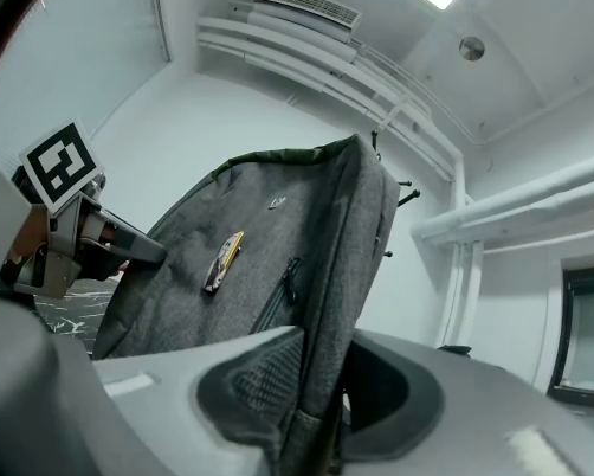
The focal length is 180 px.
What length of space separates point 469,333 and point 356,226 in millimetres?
1567

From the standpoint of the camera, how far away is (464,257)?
3.739 feet

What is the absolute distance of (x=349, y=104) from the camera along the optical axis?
4.301 ft

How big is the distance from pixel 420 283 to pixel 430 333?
554 millimetres

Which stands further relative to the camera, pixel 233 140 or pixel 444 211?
pixel 444 211

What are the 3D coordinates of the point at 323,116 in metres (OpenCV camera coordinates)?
(0.226, -1.167, 1.506)

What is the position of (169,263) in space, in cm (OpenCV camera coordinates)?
(-15.2, 3.0, 19.4)

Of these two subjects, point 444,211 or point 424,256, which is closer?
point 424,256

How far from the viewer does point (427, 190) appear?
165.5 cm

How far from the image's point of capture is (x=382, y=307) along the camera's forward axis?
1.32 meters

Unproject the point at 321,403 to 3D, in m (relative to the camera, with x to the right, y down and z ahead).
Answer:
(0.010, 0.089, 0.075)

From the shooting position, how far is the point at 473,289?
36.98 inches

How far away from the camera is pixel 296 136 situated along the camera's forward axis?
140.8 cm

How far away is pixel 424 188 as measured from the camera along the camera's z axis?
64.68 inches

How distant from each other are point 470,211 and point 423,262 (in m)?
0.73

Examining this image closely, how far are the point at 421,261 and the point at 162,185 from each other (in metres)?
2.30

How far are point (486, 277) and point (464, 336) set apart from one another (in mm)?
516

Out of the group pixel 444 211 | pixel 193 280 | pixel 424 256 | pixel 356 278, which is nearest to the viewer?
pixel 356 278

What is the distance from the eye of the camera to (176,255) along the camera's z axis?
0.20 meters

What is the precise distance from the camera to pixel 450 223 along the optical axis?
109.8 centimetres

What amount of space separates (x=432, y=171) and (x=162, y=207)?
270.7cm

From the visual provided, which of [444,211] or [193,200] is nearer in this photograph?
[193,200]

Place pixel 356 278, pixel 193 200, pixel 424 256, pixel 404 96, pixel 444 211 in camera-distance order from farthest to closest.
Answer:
1. pixel 444 211
2. pixel 424 256
3. pixel 404 96
4. pixel 193 200
5. pixel 356 278
